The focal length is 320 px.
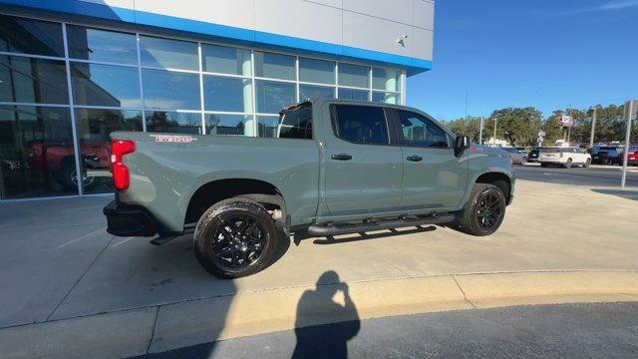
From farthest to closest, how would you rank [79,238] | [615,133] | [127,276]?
[615,133], [79,238], [127,276]

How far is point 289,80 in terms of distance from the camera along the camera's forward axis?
1124cm

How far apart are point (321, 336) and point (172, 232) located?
182 cm

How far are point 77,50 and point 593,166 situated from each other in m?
33.2

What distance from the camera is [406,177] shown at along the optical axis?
4.31 metres

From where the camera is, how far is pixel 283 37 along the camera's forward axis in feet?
33.6

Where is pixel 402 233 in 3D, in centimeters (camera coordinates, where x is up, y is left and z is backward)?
(-87, -133, -519)

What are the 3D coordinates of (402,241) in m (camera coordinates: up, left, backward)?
(-0.93, -1.24, -4.84)

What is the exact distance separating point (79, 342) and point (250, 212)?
176cm

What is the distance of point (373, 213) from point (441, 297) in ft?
4.21

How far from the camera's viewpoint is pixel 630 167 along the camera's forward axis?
2456 centimetres

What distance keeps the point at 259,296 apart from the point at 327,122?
214 cm

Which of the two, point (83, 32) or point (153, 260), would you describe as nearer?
point (153, 260)

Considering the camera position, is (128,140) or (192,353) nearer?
(192,353)

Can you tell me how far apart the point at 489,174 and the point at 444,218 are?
130 centimetres

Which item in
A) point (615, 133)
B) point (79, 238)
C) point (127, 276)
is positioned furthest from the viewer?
point (615, 133)

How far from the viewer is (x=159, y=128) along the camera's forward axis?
955 cm

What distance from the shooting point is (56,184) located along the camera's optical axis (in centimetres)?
869

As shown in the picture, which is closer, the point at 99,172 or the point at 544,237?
the point at 544,237

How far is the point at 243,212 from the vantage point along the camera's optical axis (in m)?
3.50

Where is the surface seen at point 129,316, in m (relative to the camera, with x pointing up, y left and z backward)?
(-1.20, 1.66, -2.83)

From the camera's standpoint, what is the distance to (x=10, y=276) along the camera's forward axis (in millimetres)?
3604

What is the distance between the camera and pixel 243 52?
10.5 m
